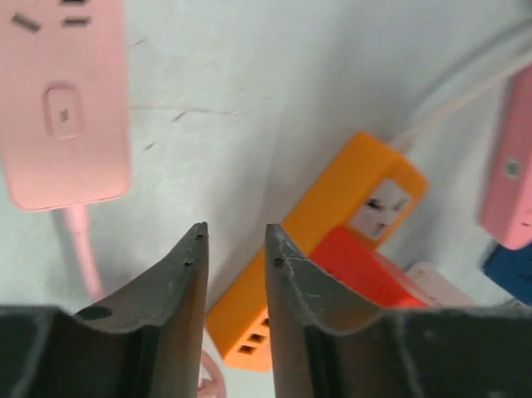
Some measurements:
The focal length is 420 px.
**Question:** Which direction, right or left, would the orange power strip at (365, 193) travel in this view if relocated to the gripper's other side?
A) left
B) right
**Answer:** A

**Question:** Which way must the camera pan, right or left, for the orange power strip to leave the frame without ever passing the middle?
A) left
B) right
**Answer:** A

